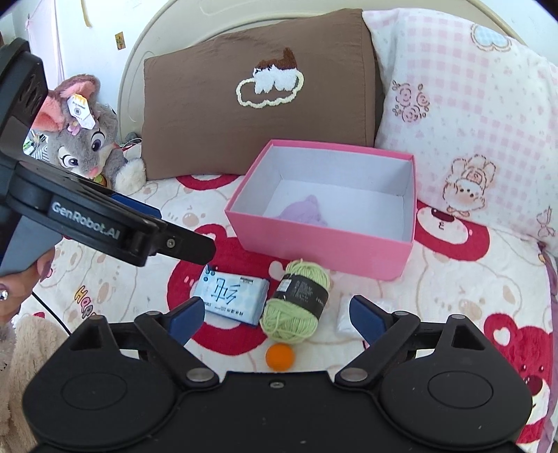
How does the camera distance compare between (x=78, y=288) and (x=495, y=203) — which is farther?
(x=78, y=288)

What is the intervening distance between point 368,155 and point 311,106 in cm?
13.6

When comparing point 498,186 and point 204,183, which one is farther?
point 204,183

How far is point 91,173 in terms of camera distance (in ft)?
1.740

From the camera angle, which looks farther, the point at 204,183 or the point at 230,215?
the point at 204,183

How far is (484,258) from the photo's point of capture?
0.362 m

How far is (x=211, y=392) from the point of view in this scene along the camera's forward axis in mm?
52

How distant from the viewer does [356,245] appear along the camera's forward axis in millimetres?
340

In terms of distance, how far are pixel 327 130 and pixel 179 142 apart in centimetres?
35.8

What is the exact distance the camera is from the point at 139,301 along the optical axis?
0.430 metres

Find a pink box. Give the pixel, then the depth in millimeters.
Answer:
(324,240), 358 millimeters

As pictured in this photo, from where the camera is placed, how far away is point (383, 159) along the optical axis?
0.429 m

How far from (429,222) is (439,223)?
2.1cm

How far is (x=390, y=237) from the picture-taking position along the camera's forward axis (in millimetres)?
428

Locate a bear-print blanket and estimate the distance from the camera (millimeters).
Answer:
[453, 278], 358 millimeters

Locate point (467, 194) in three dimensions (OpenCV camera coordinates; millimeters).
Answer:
(355, -88, 389)

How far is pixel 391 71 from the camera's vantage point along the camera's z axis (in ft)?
1.154

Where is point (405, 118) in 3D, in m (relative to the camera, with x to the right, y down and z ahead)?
(0.221, -0.213, 0.375)

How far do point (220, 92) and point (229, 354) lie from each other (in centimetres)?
50.7
